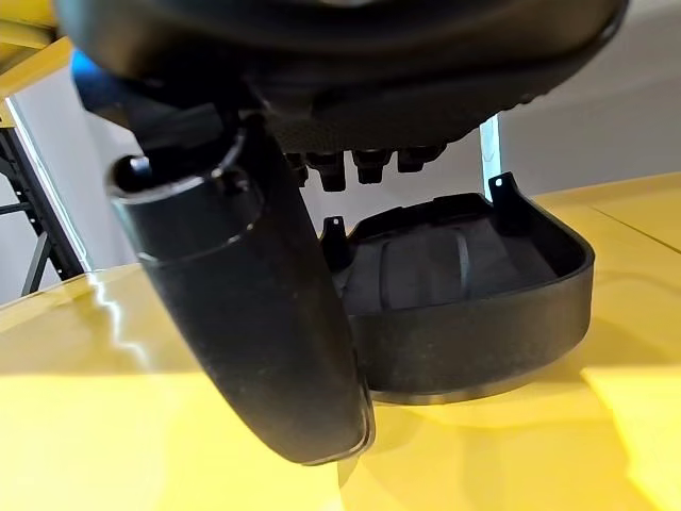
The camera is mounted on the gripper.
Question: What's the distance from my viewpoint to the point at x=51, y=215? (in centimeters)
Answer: Around 77.1 cm.

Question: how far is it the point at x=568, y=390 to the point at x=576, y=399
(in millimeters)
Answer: Close to 4 mm.

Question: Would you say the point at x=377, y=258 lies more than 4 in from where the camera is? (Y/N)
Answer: Y.

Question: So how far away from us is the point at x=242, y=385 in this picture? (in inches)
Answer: 2.6 in, roughly.

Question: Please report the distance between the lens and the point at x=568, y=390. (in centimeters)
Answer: That's 12.7 cm.

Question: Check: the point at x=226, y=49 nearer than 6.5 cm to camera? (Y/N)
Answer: Y.

